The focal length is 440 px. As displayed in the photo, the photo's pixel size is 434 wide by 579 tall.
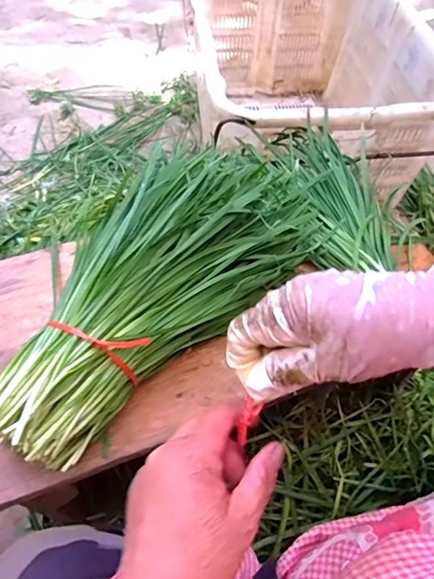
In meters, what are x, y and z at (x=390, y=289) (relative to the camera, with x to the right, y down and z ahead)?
(0.092, 0.000, 0.239)

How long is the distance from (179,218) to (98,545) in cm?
32.5

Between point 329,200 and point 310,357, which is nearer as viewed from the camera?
point 310,357

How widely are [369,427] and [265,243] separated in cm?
32.2

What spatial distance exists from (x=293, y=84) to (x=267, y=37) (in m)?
0.156

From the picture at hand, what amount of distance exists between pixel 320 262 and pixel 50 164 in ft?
2.479

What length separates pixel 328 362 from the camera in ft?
0.798

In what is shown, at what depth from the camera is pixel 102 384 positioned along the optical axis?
423 mm

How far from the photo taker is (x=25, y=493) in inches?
16.72

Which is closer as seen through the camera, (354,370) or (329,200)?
(354,370)

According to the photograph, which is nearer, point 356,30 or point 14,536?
point 14,536

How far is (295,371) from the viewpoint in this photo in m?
0.255

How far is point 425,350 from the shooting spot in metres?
0.232

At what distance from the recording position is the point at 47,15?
1.407 meters

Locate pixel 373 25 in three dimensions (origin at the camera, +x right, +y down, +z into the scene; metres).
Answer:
(0.354, -0.599, 1.007)

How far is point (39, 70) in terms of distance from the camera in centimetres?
126.1

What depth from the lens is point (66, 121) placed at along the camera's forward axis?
1.142 metres

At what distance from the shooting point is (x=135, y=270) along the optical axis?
0.460 meters

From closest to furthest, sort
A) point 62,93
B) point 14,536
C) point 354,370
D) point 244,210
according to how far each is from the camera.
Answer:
point 354,370
point 244,210
point 14,536
point 62,93

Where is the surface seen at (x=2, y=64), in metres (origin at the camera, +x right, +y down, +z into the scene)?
(-0.612, -0.641, 1.241)

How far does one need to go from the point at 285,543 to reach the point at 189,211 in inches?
18.11

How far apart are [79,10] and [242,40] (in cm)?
64.8

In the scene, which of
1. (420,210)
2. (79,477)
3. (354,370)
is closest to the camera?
(354,370)
